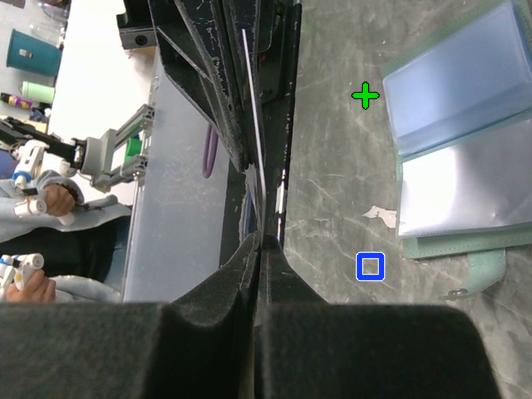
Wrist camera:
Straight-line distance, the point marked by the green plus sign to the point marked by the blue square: 148 mm.
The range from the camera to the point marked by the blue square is 280 mm.
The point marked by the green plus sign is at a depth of 314 mm.
